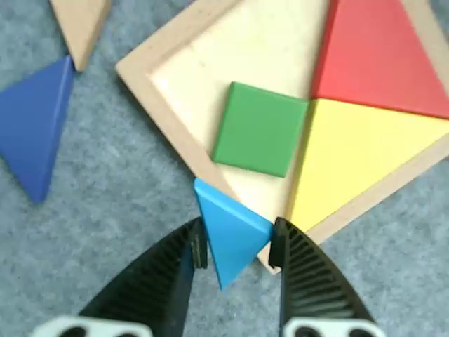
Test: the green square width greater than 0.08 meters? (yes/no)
No
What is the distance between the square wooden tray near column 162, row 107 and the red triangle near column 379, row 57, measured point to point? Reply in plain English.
~0.095 meters
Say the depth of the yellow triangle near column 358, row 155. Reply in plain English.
0.145 meters or so.
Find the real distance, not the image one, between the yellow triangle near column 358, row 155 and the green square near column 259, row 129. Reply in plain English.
I get 0.047 meters.
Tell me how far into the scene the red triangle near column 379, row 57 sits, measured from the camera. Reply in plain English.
Somewhere near 0.135 meters.
